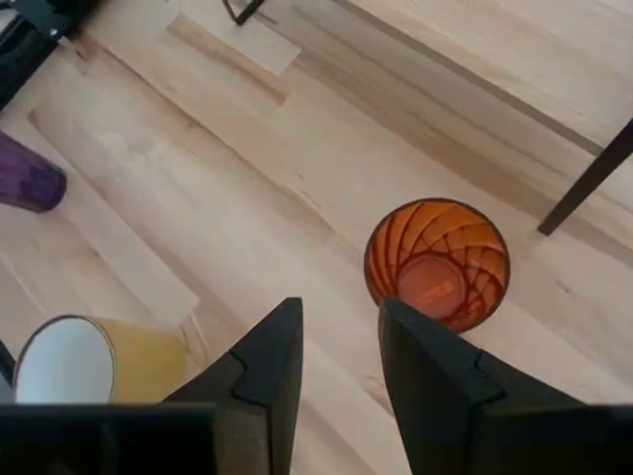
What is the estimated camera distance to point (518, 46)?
9.90 inches

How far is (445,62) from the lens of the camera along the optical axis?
0.883ft

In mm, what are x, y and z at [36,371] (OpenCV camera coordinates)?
(-214, 102, 317)

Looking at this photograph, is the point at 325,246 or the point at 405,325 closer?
the point at 405,325

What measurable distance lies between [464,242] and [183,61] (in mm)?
401

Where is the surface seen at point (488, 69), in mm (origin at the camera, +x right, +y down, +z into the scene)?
(101, -99, 252)

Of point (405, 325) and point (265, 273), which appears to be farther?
point (265, 273)

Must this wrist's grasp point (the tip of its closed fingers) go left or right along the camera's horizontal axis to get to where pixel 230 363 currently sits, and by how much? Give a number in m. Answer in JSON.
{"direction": "left", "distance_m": 0.022}

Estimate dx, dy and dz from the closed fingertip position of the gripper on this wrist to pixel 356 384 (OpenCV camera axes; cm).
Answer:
(2.7, 11.0, 26.6)

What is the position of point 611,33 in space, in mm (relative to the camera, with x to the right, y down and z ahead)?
(168, -116, 244)

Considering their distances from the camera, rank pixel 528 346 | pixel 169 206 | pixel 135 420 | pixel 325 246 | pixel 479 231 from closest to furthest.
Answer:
pixel 135 420
pixel 479 231
pixel 528 346
pixel 325 246
pixel 169 206

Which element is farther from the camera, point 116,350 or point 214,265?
point 214,265

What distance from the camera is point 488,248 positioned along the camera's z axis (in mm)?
287

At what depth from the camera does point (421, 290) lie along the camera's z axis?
36.9 cm

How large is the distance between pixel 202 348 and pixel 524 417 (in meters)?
0.402

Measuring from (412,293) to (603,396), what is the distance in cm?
16.3

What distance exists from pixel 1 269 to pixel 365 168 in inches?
17.77

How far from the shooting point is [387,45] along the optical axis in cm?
45.4

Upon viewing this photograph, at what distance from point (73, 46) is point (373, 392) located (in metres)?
0.588

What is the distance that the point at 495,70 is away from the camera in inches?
9.87

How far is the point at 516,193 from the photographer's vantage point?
1.261ft

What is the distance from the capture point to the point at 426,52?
0.274 meters

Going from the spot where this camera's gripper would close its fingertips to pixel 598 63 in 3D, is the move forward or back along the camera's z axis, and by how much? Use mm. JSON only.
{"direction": "forward", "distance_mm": 130}

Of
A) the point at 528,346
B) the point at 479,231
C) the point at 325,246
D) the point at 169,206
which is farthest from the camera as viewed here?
the point at 169,206

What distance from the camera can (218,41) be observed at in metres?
0.512

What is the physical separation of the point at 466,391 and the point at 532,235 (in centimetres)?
35.2

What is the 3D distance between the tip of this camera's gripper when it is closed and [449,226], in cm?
22.4
